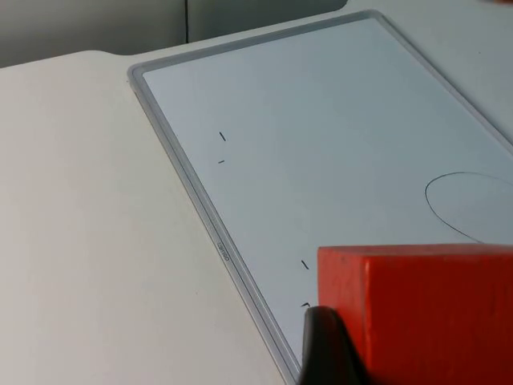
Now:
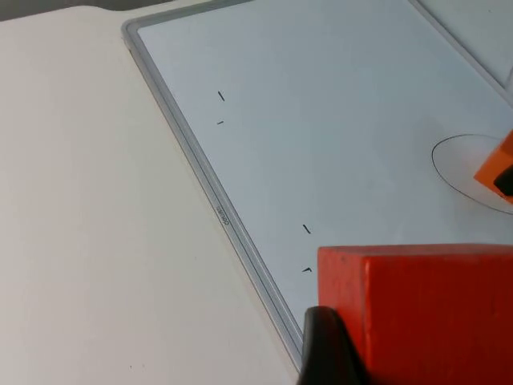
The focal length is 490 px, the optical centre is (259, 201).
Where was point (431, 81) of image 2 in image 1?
[424, 121]
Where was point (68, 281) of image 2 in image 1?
[73, 318]
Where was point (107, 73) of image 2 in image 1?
[113, 115]
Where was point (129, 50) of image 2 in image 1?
[135, 93]
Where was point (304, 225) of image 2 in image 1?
[302, 261]
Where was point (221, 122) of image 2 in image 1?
[222, 161]
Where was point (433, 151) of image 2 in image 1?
[426, 188]
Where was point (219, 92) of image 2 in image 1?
[220, 133]
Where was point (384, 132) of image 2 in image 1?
[379, 170]
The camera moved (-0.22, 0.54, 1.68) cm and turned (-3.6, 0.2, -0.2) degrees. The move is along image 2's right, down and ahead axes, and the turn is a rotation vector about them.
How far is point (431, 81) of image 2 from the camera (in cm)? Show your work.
Match in image 1: (424, 121)
Lens distortion: small
Without the rotation = (424, 121) rotated by (3.6, -0.2, 0.2) degrees = (424, 90)
Parallax in y = 90 - 81 = 9 px, too small to triangulate
Depth by eye ≈ 59.7 cm
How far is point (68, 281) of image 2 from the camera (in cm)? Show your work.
Match in image 1: (73, 318)
Lens distortion: small
Without the rotation = (73, 318) rotated by (3.6, -0.2, 0.2) degrees = (73, 285)
Parallax in x = 73 - 68 = 5 px, too small to triangulate
Depth by eye ≈ 42.5 cm
